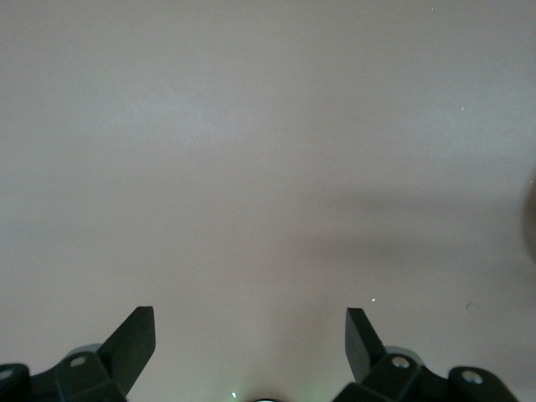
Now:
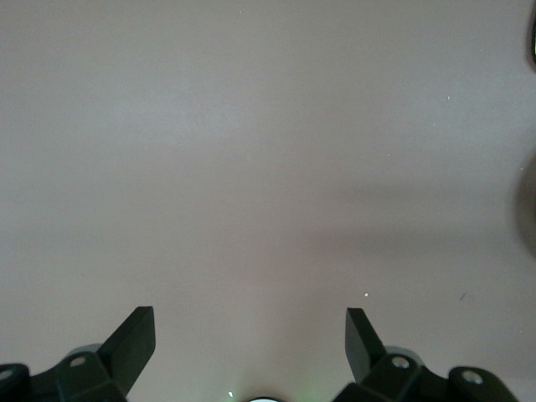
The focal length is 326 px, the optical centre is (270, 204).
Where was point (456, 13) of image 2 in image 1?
[474, 27]
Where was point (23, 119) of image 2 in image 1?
[40, 112]
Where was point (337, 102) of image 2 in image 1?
[352, 108]
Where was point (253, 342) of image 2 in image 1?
[258, 344]
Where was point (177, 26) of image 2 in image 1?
[198, 26]
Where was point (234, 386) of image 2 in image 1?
[237, 387]
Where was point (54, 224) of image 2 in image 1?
[64, 217]
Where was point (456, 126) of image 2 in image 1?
[468, 136]
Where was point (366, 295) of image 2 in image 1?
[373, 300]
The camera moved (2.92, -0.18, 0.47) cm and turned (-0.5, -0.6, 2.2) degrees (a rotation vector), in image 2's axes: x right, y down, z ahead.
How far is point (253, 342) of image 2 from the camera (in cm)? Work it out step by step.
Same point in image 1: (258, 344)
Lens distortion: small
With the camera's turn undone = (258, 344) rotated by (0.5, 0.6, -2.2) degrees = (267, 341)
Parallax in x = 267 - 253 = 14 px
Pixels from centre = 267 - 270 = -3 px
Depth = (focal length * move right - pixels from centre * move ahead) / parallax = (326 * 2.92 - (-3) * 0.47) / 14 = (951.92 - (-1.41)) / 14 = 953.33 / 14 = 68.1 cm
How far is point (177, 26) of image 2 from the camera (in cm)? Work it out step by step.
Same point in image 1: (198, 26)
Lens distortion: small
With the camera's turn undone = (198, 26) rotated by (0.5, 0.6, -2.2) degrees = (194, 26)
Parallax in x = 194 - 177 = 17 px
Pixels from centre = 194 - 270 = -76 px
Depth = (focal length * move right - pixels from centre * move ahead) / parallax = (326 * 2.92 - (-76) * 0.47) / 17 = (951.92 - (-35.72)) / 17 = 987.64 / 17 = 58.1 cm
